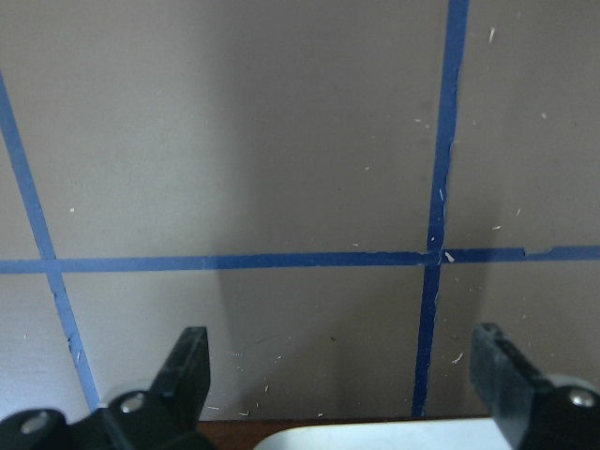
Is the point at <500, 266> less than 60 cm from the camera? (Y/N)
Y
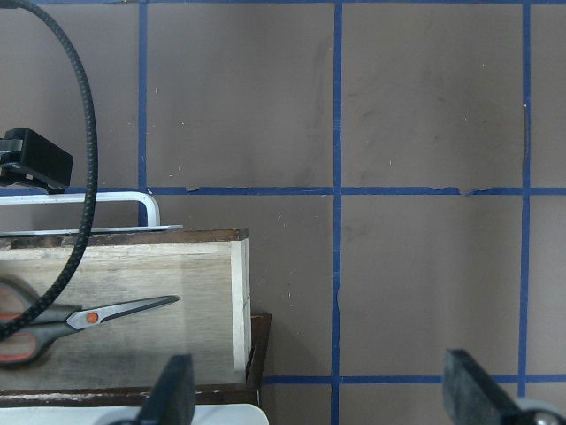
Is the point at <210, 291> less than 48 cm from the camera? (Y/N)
Y
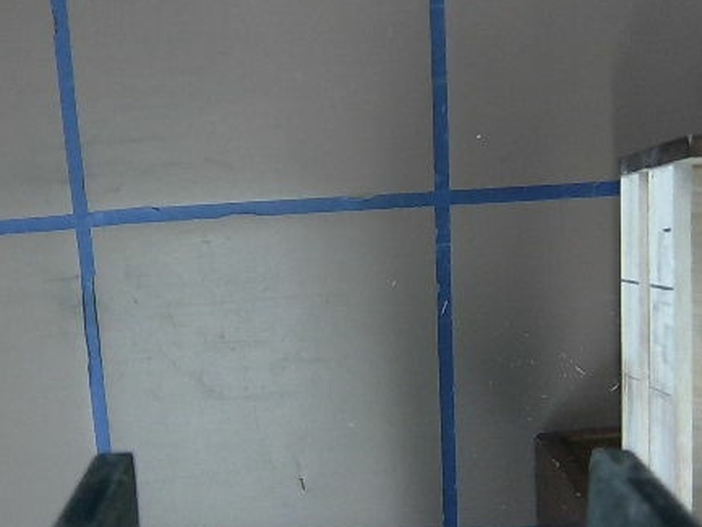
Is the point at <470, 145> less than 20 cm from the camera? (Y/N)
N
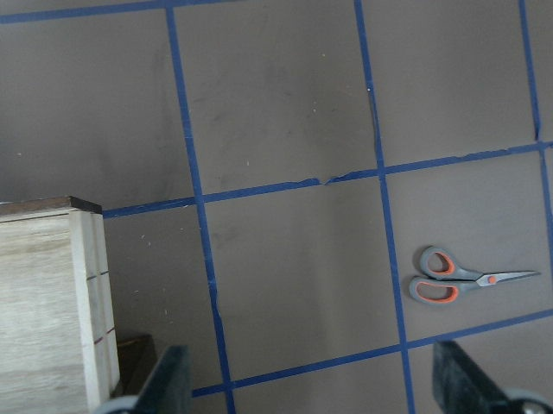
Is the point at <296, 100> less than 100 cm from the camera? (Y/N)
Y
